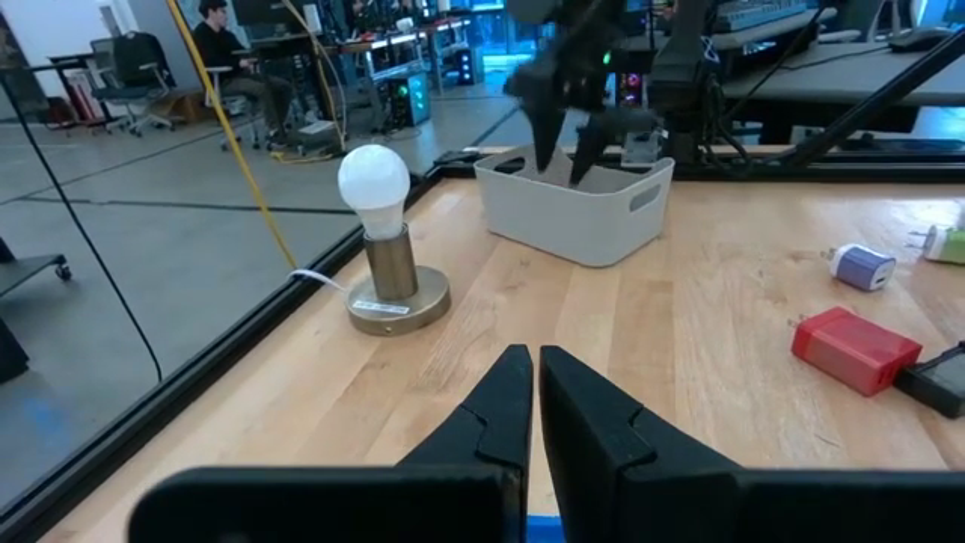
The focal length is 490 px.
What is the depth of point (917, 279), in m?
0.433
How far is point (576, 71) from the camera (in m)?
0.484
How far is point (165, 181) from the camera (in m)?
3.938
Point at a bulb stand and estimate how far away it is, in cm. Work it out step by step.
Location: (400, 300)
Opposite edges: (383, 240), (407, 332)
Size in the image = √((407 − 383)² + (332 − 240)²) = 95 px
Actual size ≈ 8.3 cm
Distance from the camera = focal length × actual size / size in the image = 490 × 8.3 / 95 = 42.8 cm
